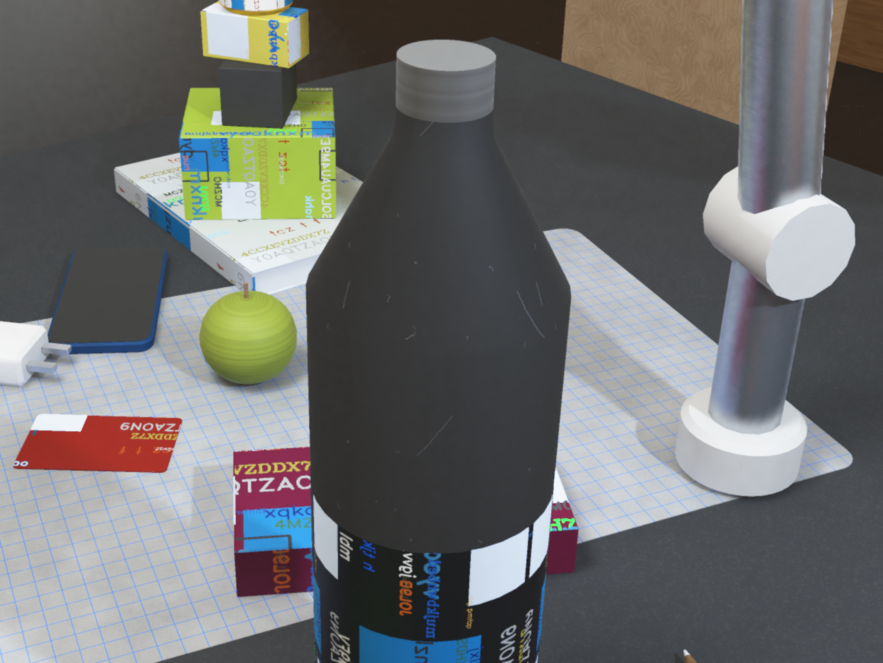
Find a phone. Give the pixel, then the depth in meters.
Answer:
(110, 300), 0.870 meters

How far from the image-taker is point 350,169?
110.1 centimetres

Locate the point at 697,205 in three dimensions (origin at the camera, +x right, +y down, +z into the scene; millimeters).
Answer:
(211, -103, 1057)

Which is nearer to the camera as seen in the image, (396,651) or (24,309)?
(396,651)

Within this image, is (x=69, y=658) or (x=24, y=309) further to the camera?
(x=24, y=309)

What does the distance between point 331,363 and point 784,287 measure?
12.57 inches

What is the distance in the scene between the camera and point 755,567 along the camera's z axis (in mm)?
663

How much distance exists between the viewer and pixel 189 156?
3.043 feet

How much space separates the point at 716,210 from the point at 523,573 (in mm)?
289

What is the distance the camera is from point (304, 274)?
2.999 feet

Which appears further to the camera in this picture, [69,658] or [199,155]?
[199,155]

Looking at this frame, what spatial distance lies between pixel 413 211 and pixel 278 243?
1.800 ft

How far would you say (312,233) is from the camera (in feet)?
3.083

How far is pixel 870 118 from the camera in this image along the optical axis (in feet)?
11.330

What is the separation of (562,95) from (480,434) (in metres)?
0.921

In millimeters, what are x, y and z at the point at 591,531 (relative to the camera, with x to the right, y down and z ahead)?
(80, 107, 684)

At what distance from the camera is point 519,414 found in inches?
16.12

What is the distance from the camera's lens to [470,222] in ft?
1.272
